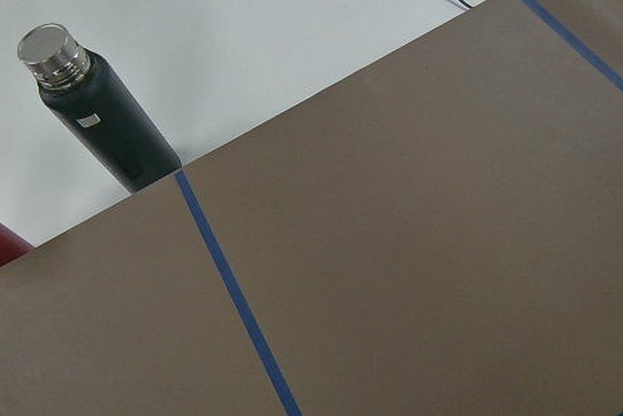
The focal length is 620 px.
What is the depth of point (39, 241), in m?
0.73
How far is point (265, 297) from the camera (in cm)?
53.5
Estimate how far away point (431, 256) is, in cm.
52.9
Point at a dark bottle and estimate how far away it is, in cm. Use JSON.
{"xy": [104, 109], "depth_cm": 58.6}
